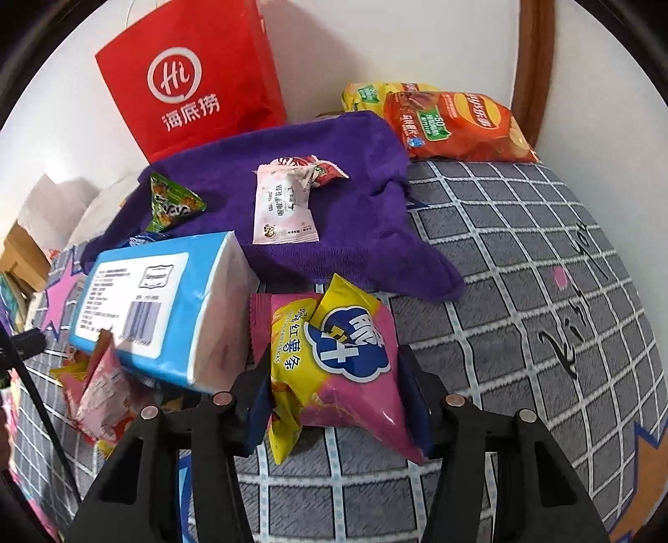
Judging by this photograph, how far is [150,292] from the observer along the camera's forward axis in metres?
0.119

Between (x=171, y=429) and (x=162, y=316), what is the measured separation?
69mm

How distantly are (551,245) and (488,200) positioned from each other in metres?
0.077

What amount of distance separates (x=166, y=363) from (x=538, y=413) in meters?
0.210

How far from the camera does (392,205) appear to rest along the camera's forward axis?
171 mm

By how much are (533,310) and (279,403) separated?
17.3cm

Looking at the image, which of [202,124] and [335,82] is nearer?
[202,124]

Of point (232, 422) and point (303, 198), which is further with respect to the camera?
point (303, 198)

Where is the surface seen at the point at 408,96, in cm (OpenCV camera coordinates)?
(8.1, -21.8, 23.3)

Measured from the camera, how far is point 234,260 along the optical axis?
0.459 ft

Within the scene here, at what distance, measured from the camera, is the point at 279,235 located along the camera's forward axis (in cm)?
19.2

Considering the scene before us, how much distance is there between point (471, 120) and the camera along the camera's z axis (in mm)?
227

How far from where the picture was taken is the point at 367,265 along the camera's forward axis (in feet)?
0.507

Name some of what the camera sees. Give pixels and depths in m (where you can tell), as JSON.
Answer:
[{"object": "green triangular packet", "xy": [171, 204], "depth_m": 0.210}, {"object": "red paper bag", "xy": [188, 79]}, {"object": "purple towel", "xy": [334, 234], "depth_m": 0.198}, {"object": "white pink sachet", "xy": [279, 204], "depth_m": 0.186}]

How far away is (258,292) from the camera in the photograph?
0.178 meters

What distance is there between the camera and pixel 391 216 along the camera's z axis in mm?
164

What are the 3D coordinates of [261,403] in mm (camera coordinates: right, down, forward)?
(-27, 42, 80)

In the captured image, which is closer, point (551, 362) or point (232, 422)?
point (232, 422)
